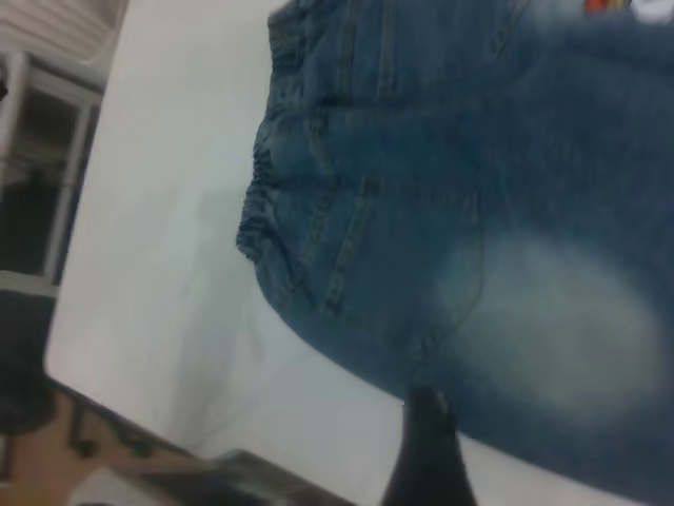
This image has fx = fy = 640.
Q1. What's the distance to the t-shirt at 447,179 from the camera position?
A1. not visible

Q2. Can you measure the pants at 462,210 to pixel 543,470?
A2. approximately 16.5 centimetres

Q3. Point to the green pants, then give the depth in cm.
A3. no green pants visible

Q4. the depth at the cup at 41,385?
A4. not found

